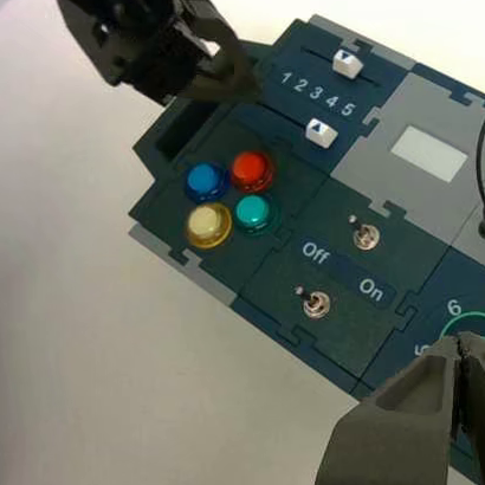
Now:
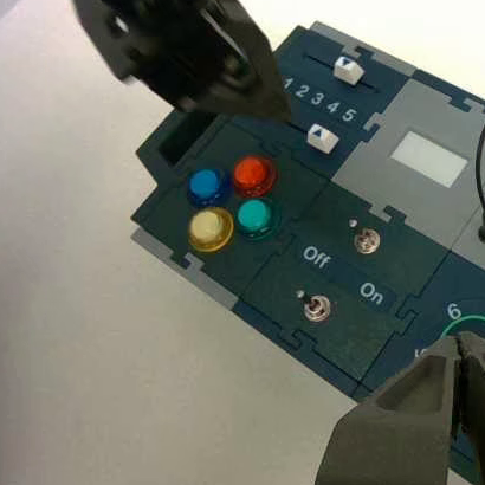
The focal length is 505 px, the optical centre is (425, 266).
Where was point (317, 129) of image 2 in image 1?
[316, 124]
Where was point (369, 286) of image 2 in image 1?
[369, 283]
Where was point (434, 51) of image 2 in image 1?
[434, 44]
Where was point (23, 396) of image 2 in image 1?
[22, 393]
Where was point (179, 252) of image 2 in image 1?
[177, 248]
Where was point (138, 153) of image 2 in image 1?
[136, 147]
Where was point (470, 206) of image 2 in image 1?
[470, 201]
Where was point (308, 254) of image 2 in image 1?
[307, 251]
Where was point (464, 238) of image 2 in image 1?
[464, 234]
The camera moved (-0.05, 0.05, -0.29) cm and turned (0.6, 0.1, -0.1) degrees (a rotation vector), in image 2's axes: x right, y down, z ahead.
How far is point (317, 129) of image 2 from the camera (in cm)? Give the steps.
Match in image 1: (316, 124)
Lens distortion: small
With the camera's turn undone = (316, 124) rotated by (-0.6, -0.1, 0.1) degrees = (316, 129)
Disparity in x = 316 - 317 = -1 px, too small to triangulate
Estimated depth ≈ 34.5 cm
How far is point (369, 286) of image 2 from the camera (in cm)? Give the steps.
Match in image 1: (369, 283)
Lens distortion: small
With the camera's turn undone = (369, 283) rotated by (-0.6, -0.1, 0.1) degrees = (368, 288)
Disparity in y = 288 - 286 = 2 px, too small to triangulate
Estimated depth ≈ 31.9 cm
